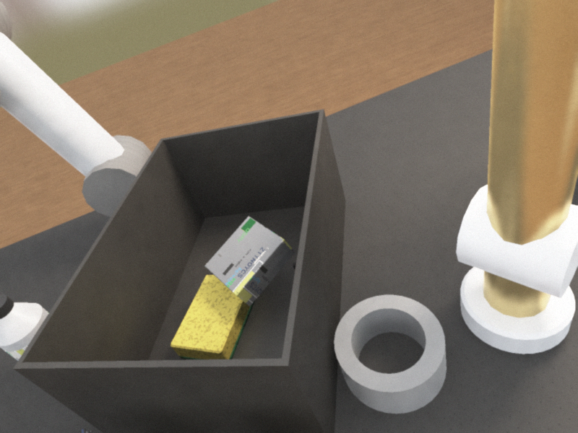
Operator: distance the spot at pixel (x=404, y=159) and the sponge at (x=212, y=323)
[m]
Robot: about 0.428 m
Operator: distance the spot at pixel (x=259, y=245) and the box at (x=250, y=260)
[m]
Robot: about 0.022 m
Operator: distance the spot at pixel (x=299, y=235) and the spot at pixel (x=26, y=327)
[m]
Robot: about 0.383 m
